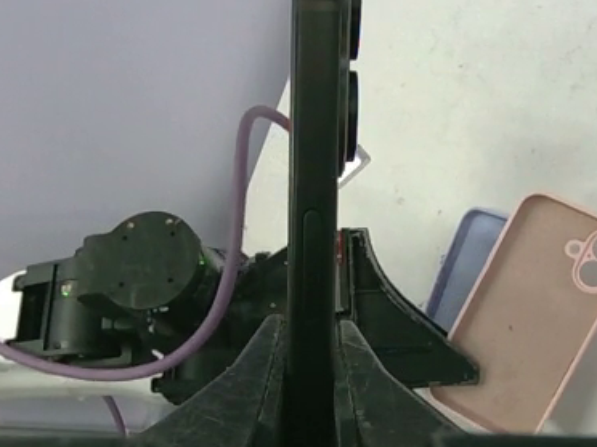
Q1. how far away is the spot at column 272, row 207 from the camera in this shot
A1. approximately 76.4 cm

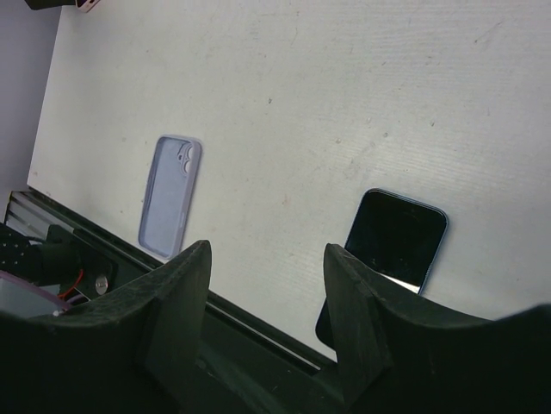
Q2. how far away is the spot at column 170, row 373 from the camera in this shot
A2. approximately 8.9 cm

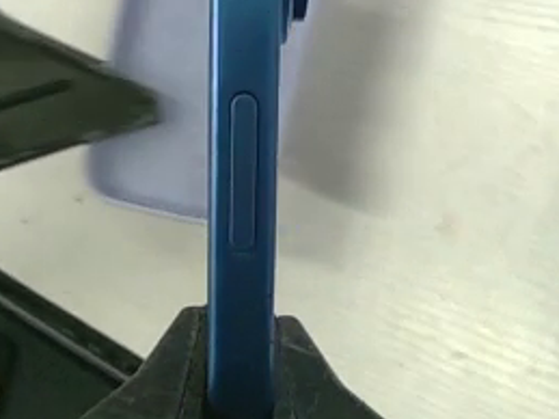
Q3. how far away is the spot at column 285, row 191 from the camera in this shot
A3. approximately 40.2 cm

